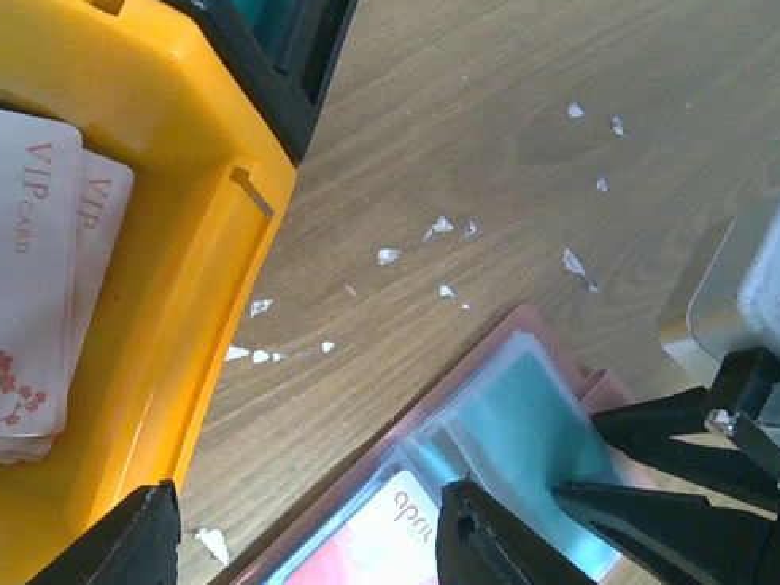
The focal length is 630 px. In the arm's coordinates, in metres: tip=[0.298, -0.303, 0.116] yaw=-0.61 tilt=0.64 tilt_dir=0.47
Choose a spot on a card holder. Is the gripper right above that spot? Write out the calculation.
Card holder: pixel (599, 391)
Spot straight below the gripper: (197, 444)
Gap right in the image ≈ 0.156 m
Gap up in the image ≈ 0.013 m
Image right, in the arm's axes = (cos(yaw), sin(yaw)) = (cos(-0.61), sin(-0.61)) = (0.820, -0.573)
Image up, in the arm's axes = (-sin(yaw), cos(yaw)) = (0.573, 0.820)
Move = gap right * image right + gap up * image up = 0.156 * (0.820, -0.573) + 0.013 * (0.573, 0.820) = (0.135, -0.079) m
Goal = tip + move = (0.298, -0.303) + (0.135, -0.079) = (0.433, -0.382) m
Length of the move = sqrt(0.135^2 + (-0.079)^2) = 0.156 m
Lined up (within 0.02 m)? 0.156 >= 0.02, so no
